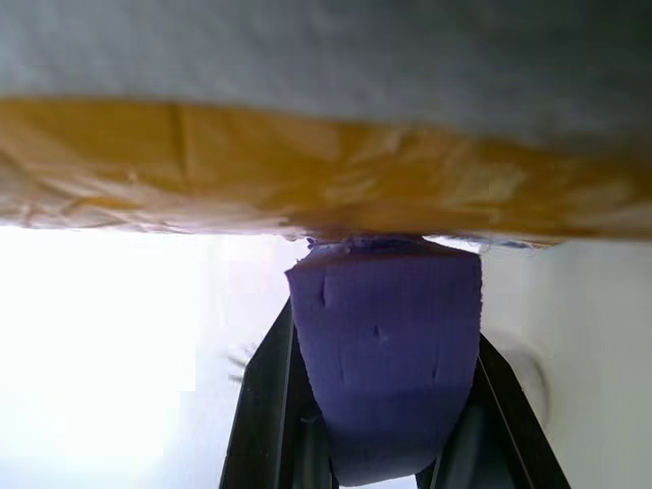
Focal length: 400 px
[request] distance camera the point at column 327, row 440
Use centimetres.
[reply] 6.1 cm.
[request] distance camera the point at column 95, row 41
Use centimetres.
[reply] 4.6 cm.
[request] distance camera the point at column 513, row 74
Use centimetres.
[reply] 4.6 cm.
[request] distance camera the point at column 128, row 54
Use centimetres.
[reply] 4.6 cm.
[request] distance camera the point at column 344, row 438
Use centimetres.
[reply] 6.3 cm.
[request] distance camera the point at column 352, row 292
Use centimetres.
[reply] 5.6 cm.
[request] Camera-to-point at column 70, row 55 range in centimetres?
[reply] 4.7 cm.
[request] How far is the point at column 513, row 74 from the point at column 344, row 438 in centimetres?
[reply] 5.6 cm.
